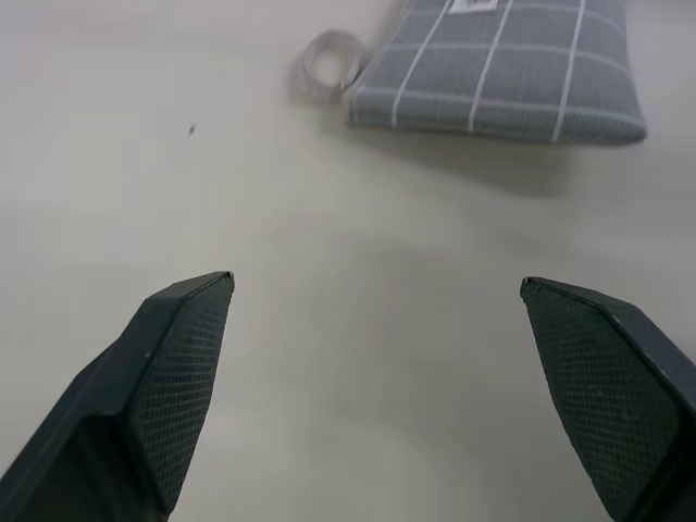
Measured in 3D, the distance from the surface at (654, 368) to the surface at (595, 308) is 0.6 inches.
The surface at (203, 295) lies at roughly 3.2 inches from the camera.
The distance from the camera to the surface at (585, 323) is 3.0 inches.
